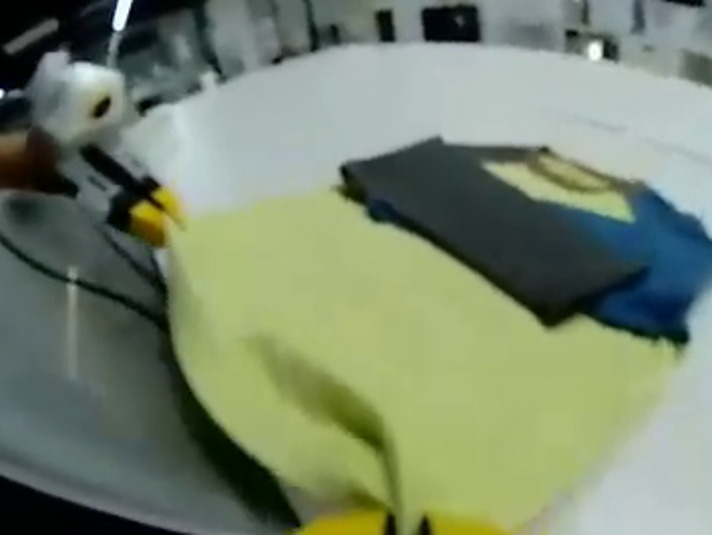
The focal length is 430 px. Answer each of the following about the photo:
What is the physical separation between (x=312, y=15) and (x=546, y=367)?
6.360 meters

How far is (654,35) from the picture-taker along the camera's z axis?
164.4 centimetres

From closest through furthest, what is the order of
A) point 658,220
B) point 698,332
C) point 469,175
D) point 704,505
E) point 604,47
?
point 704,505 → point 698,332 → point 658,220 → point 469,175 → point 604,47

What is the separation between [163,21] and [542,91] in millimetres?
5731

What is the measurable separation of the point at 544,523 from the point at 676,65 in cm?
249.8

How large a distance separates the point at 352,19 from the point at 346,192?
19.025 ft

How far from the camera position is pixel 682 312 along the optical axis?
0.199m

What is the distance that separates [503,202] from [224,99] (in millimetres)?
1170

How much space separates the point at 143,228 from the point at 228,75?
5820mm

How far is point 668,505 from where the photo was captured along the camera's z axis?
0.416ft

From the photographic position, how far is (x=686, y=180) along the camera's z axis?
1.160 feet

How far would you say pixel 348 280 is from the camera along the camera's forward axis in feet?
0.902

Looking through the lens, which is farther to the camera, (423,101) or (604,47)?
(604,47)

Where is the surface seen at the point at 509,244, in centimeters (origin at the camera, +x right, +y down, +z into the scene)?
(10.8, -1.8, 28.4)

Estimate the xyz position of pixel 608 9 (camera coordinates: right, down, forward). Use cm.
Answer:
(138.3, -156.3, 178.9)

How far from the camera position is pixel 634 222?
295 mm

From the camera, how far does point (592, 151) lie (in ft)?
1.428

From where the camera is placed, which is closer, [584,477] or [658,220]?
[584,477]

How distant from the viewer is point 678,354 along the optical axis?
0.613 ft

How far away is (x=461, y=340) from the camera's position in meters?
0.207

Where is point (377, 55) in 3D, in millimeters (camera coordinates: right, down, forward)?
(59, -771, 1392)

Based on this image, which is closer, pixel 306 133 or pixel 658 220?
pixel 658 220

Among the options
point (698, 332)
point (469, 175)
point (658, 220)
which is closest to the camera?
point (698, 332)
